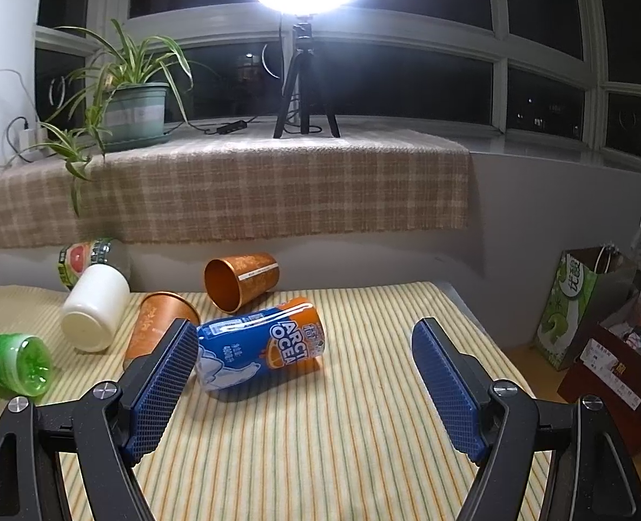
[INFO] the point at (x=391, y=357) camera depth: 34.4 centimetres
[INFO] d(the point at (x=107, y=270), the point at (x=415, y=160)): 44.2 centimetres
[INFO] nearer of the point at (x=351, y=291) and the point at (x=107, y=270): The point at (x=107, y=270)
